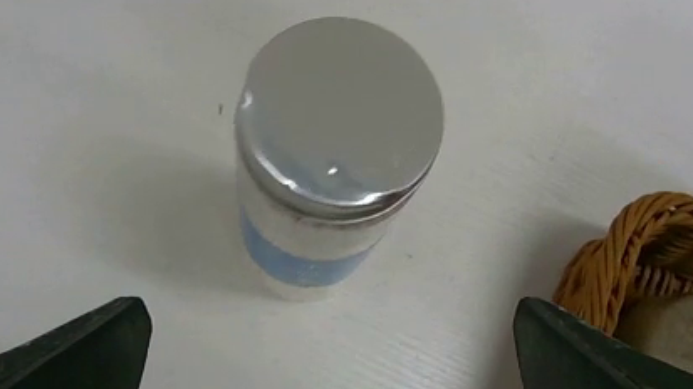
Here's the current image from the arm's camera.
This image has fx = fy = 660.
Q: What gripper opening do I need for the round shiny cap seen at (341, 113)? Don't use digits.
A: fifty-five millimetres
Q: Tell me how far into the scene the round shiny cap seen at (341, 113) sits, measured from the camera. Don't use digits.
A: one hundred seventy-eight millimetres
